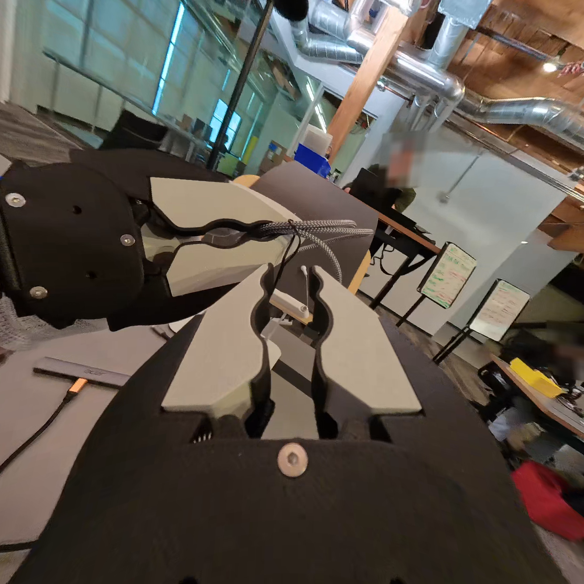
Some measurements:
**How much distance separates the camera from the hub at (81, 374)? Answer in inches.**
12.9 in.

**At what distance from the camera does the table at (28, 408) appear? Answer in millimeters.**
276 mm from the camera.

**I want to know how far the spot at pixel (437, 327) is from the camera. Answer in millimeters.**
4494 mm, roughly.

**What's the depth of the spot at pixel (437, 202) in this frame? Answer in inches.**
Roughly 157.7 in from the viewpoint.

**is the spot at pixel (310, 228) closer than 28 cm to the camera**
yes

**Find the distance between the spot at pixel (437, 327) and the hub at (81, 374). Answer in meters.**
Best guess: 5.132 m.

